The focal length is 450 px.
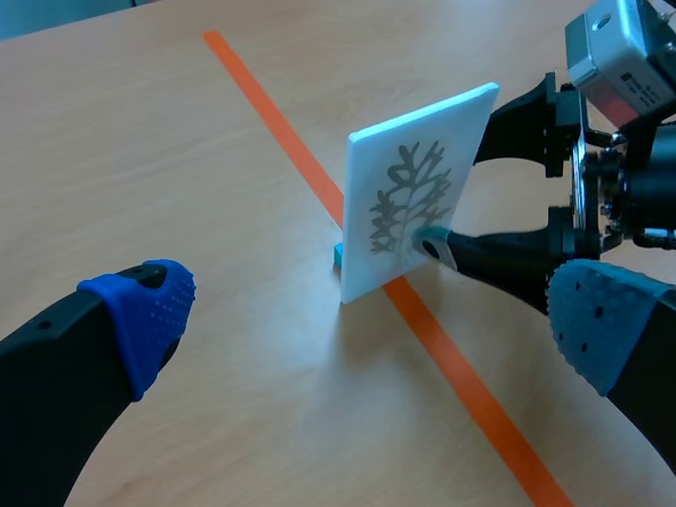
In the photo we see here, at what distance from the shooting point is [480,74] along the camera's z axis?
449 millimetres

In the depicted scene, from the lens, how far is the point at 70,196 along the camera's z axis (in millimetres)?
366

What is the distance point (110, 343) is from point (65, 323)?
0.01 metres

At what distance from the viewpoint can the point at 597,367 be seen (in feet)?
0.31

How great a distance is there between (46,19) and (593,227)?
3.285ft

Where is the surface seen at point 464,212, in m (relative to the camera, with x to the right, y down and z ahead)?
(0.101, -0.033, 0.362)

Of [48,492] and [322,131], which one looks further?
[322,131]

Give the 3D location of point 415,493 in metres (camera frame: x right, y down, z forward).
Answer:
(0.045, 0.139, 0.257)

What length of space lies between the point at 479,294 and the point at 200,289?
0.20 meters

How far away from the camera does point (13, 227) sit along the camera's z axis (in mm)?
350

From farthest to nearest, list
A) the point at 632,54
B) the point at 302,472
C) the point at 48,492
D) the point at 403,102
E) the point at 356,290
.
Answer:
the point at 403,102, the point at 356,290, the point at 302,472, the point at 632,54, the point at 48,492

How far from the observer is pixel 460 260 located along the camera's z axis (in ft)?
0.85

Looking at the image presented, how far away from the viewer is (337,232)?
1.150 feet

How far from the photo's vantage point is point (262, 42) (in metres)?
0.47

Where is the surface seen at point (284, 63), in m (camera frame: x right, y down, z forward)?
(-0.054, -0.193, 0.457)

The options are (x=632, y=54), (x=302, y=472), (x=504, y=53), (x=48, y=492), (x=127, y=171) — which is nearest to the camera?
(x=48, y=492)

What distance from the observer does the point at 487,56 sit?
465 mm

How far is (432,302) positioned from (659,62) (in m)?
0.19

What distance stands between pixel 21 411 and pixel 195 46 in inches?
18.98

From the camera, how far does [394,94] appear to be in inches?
17.07

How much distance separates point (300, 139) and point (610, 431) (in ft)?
1.04

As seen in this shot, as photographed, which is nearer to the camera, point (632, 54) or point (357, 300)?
point (632, 54)
